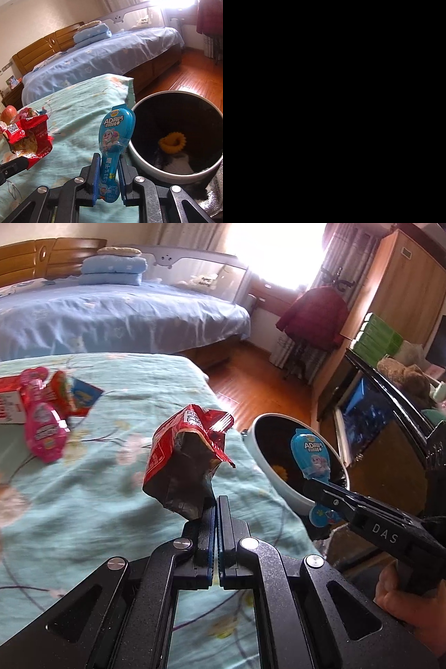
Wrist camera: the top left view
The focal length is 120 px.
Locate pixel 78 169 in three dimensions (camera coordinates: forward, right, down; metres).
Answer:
(0.152, -0.047, 0.080)

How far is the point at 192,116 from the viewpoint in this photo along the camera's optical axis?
248 mm

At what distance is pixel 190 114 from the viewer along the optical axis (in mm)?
251

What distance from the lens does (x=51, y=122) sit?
0.935 feet

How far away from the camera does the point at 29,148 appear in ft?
0.456

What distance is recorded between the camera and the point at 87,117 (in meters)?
0.235

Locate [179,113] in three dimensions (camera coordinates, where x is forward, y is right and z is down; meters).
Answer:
(0.269, 0.168, 0.002)

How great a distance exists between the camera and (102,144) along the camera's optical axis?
117mm

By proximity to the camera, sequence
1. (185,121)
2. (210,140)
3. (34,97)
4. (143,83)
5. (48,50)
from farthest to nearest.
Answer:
(48,50) → (143,83) → (34,97) → (185,121) → (210,140)

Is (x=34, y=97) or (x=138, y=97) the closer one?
(x=34, y=97)

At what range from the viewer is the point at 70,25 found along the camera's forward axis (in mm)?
2199

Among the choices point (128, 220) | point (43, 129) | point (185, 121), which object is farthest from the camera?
point (185, 121)

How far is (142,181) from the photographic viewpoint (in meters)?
0.071

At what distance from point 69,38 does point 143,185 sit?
292.8 centimetres

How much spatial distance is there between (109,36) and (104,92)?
1638mm

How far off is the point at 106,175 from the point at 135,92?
3.087ft

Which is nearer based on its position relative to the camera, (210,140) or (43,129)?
(43,129)

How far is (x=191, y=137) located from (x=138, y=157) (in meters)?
0.193

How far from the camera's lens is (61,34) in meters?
2.124

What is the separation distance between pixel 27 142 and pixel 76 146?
0.272 ft

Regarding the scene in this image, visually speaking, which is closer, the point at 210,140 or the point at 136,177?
the point at 136,177

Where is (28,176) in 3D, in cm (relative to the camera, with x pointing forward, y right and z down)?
(16.6, -15.6, 11.7)
